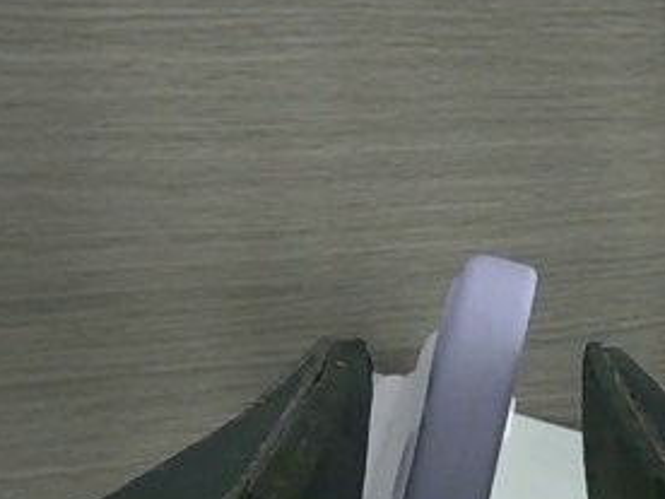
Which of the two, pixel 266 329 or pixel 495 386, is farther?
pixel 266 329

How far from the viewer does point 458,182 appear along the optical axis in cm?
34.1

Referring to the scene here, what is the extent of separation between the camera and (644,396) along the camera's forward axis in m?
0.111

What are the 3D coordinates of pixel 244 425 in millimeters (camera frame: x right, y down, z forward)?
(-9, 19, 107)

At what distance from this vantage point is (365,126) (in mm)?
340

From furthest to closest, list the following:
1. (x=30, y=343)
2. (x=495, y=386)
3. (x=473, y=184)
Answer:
(x=473, y=184)
(x=30, y=343)
(x=495, y=386)

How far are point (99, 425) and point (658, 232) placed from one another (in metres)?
0.207

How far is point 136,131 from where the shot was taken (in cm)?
33.1

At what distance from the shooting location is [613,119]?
0.353 meters

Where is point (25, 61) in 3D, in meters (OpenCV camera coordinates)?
(-0.099, -0.062, 0.331)

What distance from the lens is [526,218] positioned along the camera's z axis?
0.341 meters

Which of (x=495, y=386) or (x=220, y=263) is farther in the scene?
(x=220, y=263)

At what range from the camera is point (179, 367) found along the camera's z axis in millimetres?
316

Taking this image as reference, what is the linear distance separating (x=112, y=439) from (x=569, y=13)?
226mm

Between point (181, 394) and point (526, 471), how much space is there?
0.381ft

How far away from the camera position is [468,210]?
1.112 feet

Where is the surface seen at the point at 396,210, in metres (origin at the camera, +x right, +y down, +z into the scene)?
(0.023, -0.014, 0.336)

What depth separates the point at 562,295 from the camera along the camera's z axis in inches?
13.24

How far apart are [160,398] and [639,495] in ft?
0.788

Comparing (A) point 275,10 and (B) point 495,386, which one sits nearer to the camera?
(B) point 495,386

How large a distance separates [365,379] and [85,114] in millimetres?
213

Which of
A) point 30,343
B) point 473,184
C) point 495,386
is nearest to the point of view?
point 495,386

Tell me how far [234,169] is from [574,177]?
124 mm
